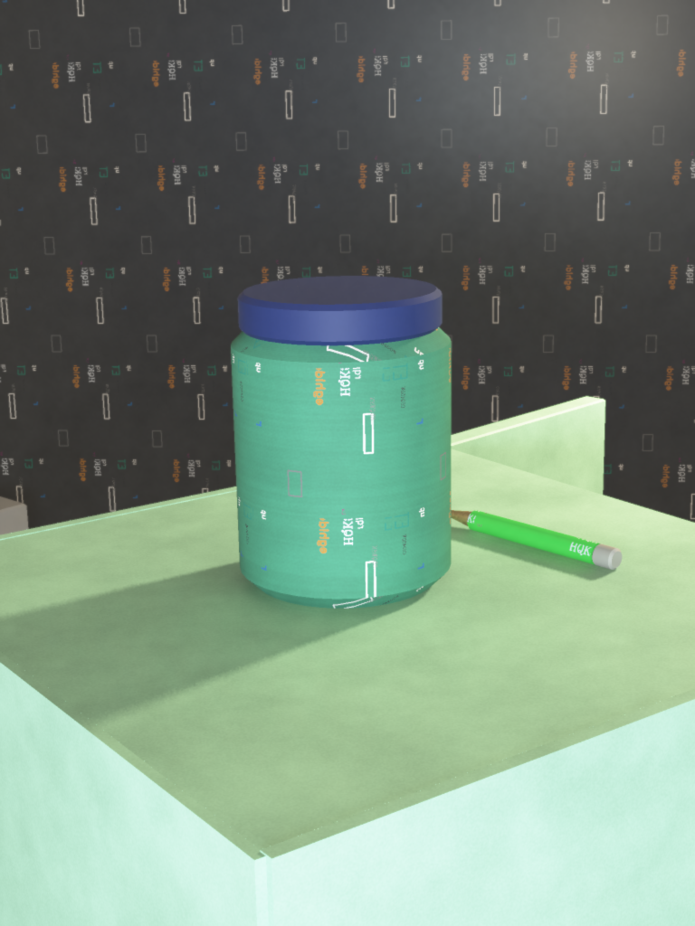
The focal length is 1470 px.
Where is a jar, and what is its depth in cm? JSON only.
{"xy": [342, 439], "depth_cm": 52.9}
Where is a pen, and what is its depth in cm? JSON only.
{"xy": [540, 538], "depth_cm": 60.9}
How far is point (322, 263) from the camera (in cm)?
296.3
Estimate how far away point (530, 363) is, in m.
2.970
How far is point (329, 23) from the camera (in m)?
2.840
